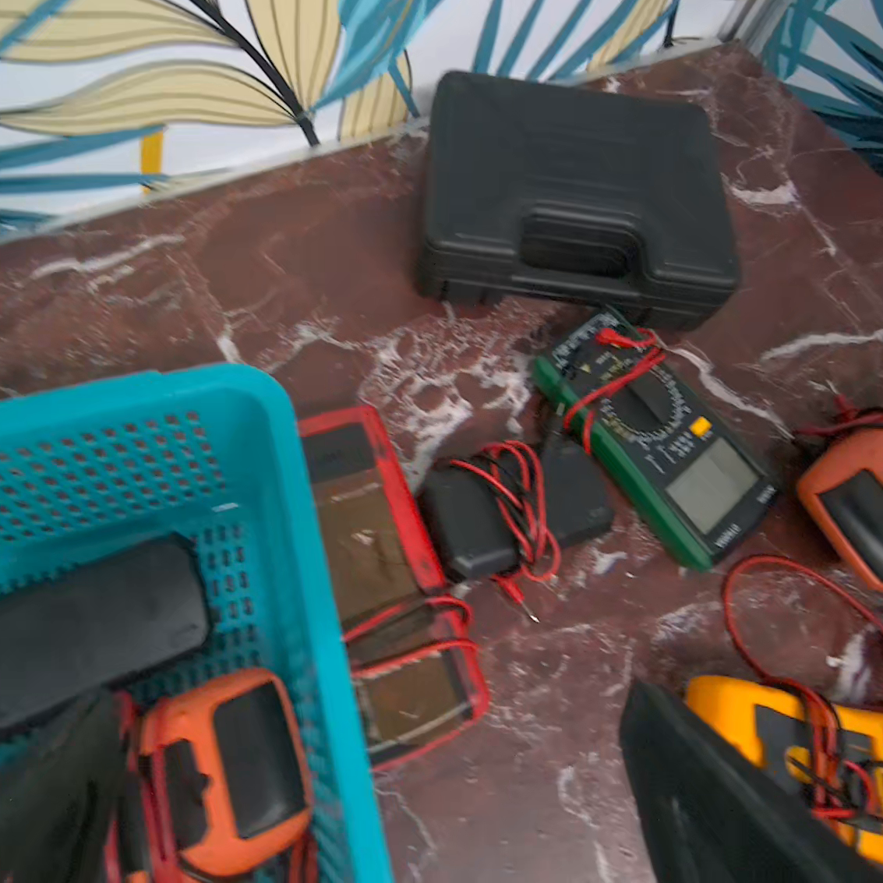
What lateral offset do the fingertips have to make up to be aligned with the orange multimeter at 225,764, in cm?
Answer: It comes to 7.0 centimeters to the left.
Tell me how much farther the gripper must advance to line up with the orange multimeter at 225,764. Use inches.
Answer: About 3.5 inches, forward only.
